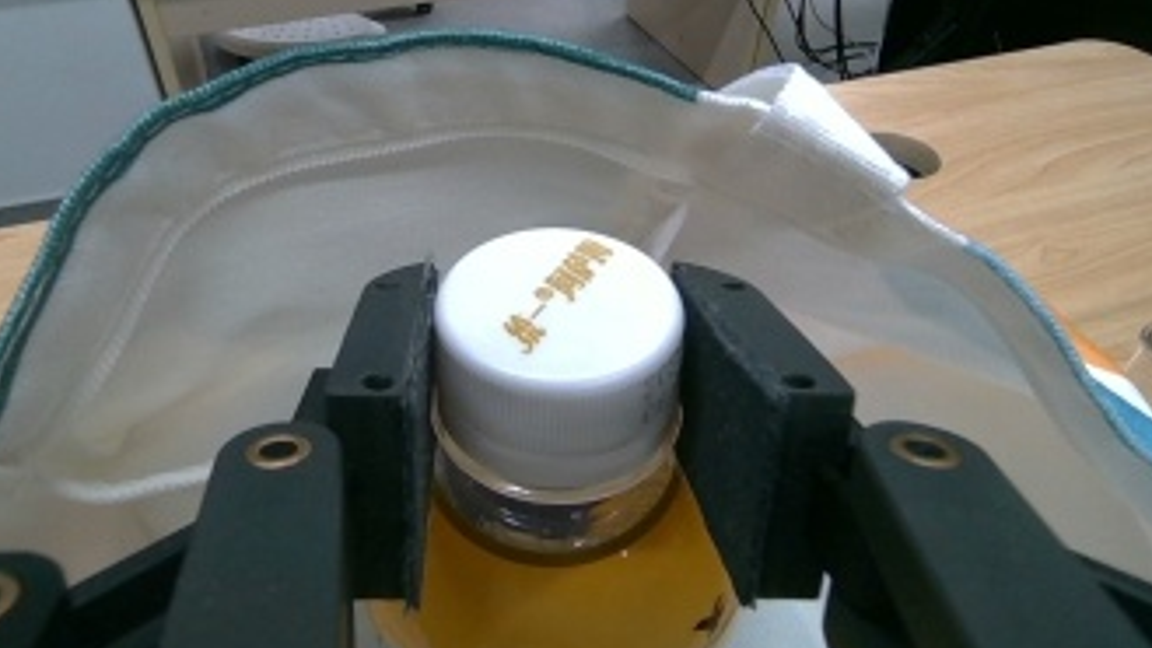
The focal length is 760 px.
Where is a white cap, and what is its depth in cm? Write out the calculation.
Pixel: (561, 369)
Edge pixels: (439, 357), (677, 357)
Size in the image = 677 − 439 = 238 px
Actual size ≈ 2.5 cm
Depth = focal length × actual size ÷ size in the image = 760 × 2.5 ÷ 238 = 8.0 cm
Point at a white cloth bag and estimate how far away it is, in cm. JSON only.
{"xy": [365, 152], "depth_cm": 13.9}
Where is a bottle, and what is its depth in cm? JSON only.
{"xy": [579, 597], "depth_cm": 8.3}
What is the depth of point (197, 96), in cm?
11.3
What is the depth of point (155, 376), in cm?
16.5
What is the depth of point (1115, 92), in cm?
47.7
